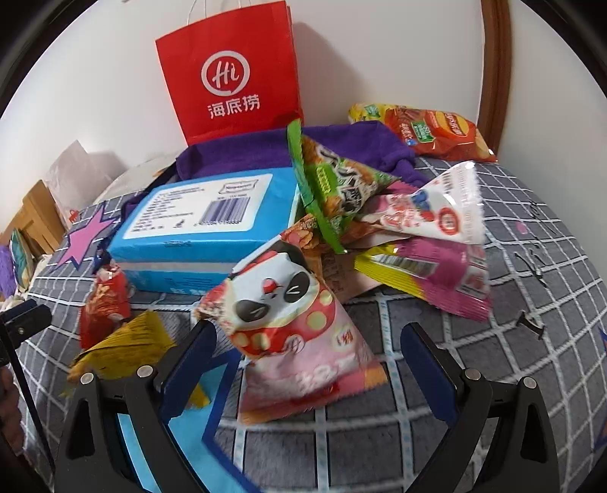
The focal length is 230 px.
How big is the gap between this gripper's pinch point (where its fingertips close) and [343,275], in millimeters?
33

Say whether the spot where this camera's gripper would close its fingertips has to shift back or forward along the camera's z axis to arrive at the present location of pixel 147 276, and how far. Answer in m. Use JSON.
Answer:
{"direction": "forward", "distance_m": 0.024}

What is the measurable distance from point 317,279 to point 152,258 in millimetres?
119

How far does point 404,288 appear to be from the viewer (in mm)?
127

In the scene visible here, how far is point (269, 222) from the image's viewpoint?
0.418ft

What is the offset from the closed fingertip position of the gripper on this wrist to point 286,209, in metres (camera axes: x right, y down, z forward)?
(-0.014, -0.064, 0.005)

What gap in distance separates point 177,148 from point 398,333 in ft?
1.957

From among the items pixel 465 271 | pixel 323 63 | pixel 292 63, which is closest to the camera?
pixel 465 271

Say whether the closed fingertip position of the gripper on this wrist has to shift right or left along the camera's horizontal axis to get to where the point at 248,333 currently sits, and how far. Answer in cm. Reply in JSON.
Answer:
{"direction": "left", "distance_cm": 2.6}

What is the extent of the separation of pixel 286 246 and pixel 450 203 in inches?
3.14

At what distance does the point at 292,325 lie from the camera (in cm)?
9.6

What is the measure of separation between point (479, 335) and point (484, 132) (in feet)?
1.884

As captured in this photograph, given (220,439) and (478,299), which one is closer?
(220,439)

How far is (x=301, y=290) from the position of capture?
0.315 feet

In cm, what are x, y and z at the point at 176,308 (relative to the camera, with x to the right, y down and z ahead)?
(-10.0, 3.8, 15.4)

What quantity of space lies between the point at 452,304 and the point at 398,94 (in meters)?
0.484

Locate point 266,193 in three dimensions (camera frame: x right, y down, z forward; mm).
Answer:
(-27, -41, 146)

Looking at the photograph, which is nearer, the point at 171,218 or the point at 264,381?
the point at 264,381

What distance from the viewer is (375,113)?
34.7 centimetres

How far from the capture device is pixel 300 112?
0.350m

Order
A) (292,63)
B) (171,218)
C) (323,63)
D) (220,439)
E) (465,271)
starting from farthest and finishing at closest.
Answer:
1. (323,63)
2. (292,63)
3. (171,218)
4. (465,271)
5. (220,439)

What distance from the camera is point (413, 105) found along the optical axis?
410 millimetres

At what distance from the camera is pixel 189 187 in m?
0.170

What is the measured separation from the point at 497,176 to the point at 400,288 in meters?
0.321

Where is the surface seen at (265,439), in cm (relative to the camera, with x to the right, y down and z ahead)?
(-2.2, 9.3, 9.2)

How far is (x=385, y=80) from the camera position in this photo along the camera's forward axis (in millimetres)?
373
